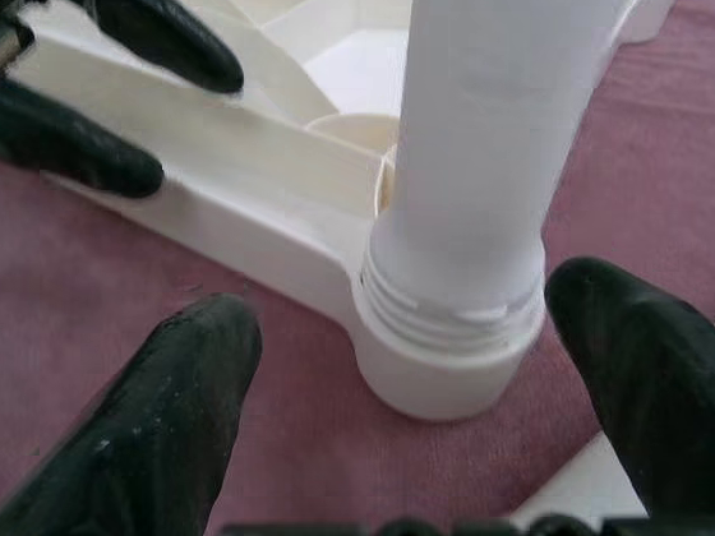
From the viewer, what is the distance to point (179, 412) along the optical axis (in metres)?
0.066

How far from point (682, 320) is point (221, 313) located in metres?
0.071

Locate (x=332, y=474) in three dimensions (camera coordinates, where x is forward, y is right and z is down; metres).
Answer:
(0.148, -0.007, 0.059)

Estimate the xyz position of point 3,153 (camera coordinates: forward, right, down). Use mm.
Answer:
(153, -104, -34)

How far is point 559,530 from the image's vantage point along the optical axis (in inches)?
2.17

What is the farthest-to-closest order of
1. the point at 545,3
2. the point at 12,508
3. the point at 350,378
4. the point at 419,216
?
the point at 350,378, the point at 419,216, the point at 545,3, the point at 12,508

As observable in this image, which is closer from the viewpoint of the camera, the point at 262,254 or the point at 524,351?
the point at 524,351

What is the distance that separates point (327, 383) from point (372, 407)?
0.054ft

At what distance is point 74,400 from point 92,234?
7.8 cm

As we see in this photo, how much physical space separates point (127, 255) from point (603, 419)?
18.2 cm

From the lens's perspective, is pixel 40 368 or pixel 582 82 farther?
pixel 40 368

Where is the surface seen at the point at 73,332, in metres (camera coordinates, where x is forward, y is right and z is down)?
(0.180, -0.098, 0.022)

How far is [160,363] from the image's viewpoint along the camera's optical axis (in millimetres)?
70

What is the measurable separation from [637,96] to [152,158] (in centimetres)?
26.3

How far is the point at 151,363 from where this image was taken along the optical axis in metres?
0.070

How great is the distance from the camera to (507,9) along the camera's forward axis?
3.18 inches

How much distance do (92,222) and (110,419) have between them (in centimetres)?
18.0

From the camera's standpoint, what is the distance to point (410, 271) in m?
0.126

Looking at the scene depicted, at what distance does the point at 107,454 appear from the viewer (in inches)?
2.27

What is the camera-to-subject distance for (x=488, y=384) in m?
0.139

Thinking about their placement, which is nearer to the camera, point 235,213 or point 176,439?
point 176,439

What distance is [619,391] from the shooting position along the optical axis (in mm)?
79

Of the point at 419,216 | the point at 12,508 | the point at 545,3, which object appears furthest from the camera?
the point at 419,216
